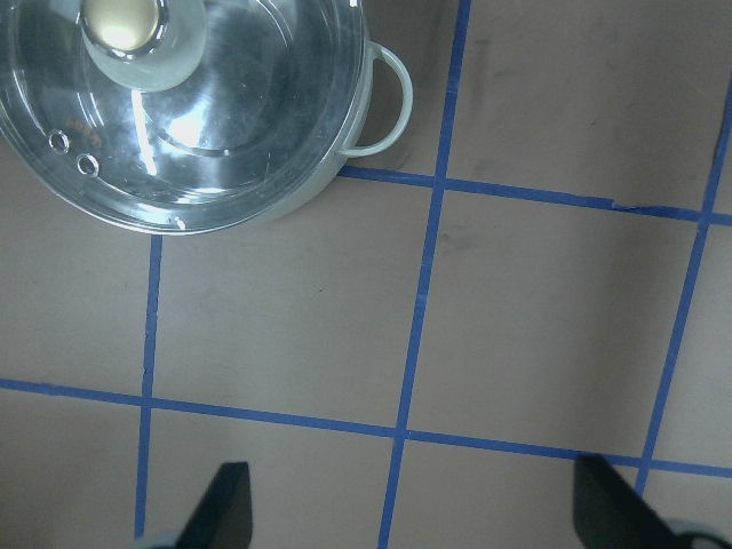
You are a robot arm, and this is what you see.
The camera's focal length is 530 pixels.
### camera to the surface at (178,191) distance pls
Approx. 371 mm

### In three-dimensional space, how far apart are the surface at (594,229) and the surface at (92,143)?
Approx. 406 mm

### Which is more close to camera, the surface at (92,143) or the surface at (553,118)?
The surface at (92,143)

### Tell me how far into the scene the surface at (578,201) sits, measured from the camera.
Approx. 465 mm

